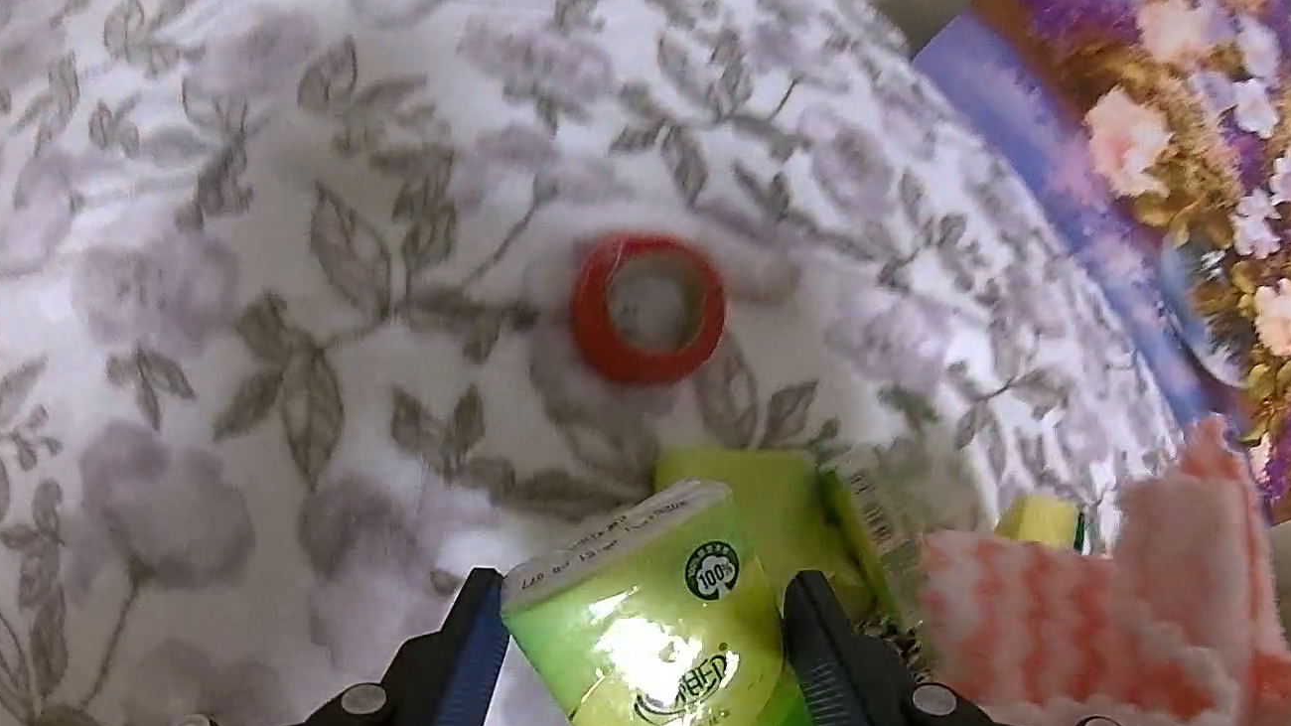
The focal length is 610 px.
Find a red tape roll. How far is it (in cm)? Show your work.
Location: (646, 298)
Opposite edges: (570, 307), (724, 312)
Span in pixels = √((724 - 570)² + (312 - 307)²) = 154 px
True span ≈ 5.7 cm
Depth = focal length × true span / span in pixels = 610 × 5.7 / 154 = 22.6 cm
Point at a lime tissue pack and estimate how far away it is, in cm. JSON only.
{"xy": [652, 630], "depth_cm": 10.9}
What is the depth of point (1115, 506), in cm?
31.6
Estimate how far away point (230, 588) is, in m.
0.152
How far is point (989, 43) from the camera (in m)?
0.319
